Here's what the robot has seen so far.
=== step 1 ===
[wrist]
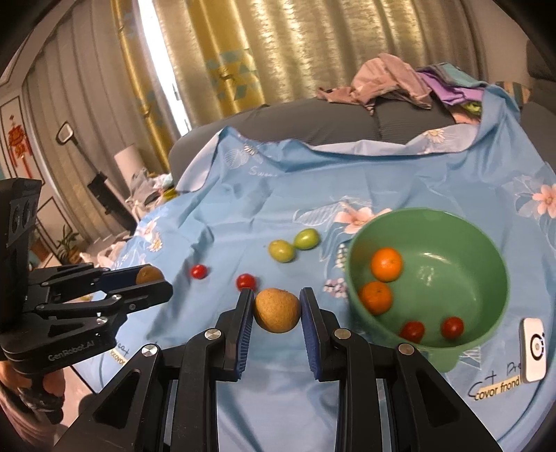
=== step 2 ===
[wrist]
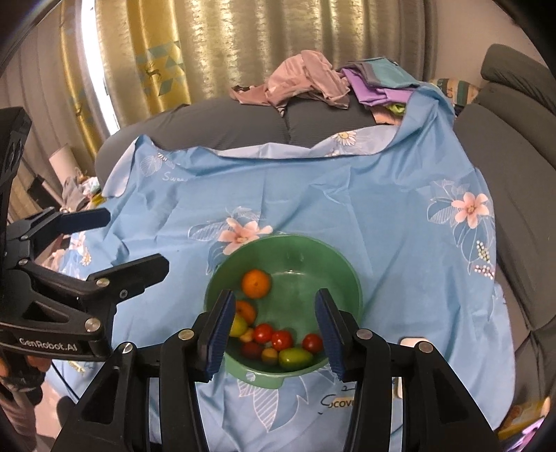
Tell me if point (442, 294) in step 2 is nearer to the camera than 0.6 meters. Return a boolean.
true
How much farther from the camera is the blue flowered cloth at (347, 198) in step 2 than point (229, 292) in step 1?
0.16 meters
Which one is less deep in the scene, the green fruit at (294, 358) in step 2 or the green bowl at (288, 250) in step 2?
the green fruit
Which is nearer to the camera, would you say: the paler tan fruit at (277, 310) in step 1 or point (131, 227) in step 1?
the paler tan fruit at (277, 310) in step 1
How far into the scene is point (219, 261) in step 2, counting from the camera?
about 0.36 meters
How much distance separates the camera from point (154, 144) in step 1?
about 1.10 meters
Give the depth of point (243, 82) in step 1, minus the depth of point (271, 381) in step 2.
0.68 meters
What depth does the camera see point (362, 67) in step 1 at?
about 0.50 meters
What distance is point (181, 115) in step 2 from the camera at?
about 0.58 meters
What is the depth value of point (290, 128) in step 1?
about 0.59 meters
